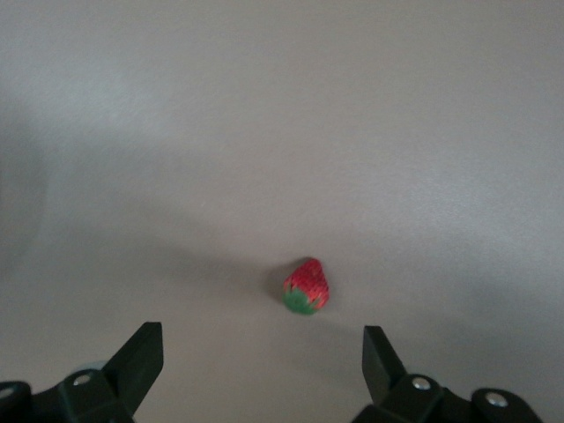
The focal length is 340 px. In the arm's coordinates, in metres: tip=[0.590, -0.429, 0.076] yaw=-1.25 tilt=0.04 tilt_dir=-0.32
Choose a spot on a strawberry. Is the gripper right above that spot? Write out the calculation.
Strawberry: at (305, 286)
Where the gripper would land: (268, 296)
Offset right in the picture: about 0.024 m
Offset up in the picture: about 0.013 m
Picture right, in the arm's axes = (cos(yaw), sin(yaw)) = (cos(-1.25), sin(-1.25)) = (0.315, -0.949)
Picture up, in the arm's axes = (-sin(yaw), cos(yaw)) = (0.949, 0.315)
Move = offset right * picture right + offset up * picture up = 0.024 * (0.315, -0.949) + 0.013 * (0.949, 0.315) = (0.020, -0.019) m
Goal = tip + move = (0.590, -0.429) + (0.020, -0.019) = (0.610, -0.448) m
Length of the move = sqrt(0.020^2 + (-0.019)^2) = 0.028 m
Lined up (within 0.02 m)? 0.028 >= 0.02, so no
